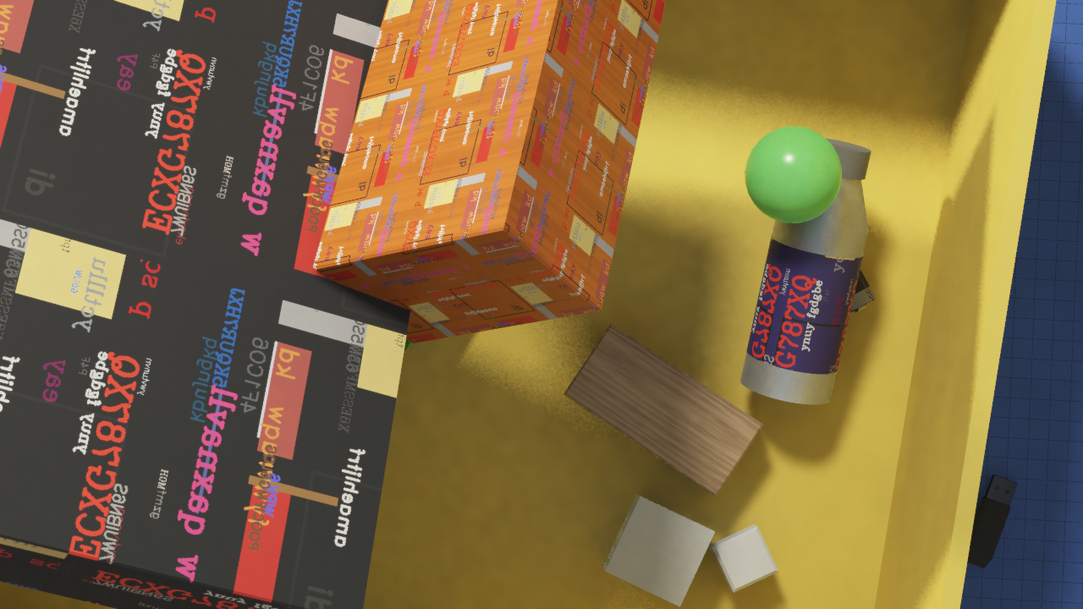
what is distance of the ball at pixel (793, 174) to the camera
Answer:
~96.4 centimetres
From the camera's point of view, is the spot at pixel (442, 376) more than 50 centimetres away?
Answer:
Yes
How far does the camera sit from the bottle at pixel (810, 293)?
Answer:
~100.6 centimetres
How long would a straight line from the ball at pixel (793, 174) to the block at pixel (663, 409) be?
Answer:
~13.6 centimetres
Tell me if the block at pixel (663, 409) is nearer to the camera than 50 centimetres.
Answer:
No
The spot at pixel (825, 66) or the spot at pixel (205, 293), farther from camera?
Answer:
The spot at pixel (825, 66)
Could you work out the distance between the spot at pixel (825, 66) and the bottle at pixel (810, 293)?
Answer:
~12.9 centimetres
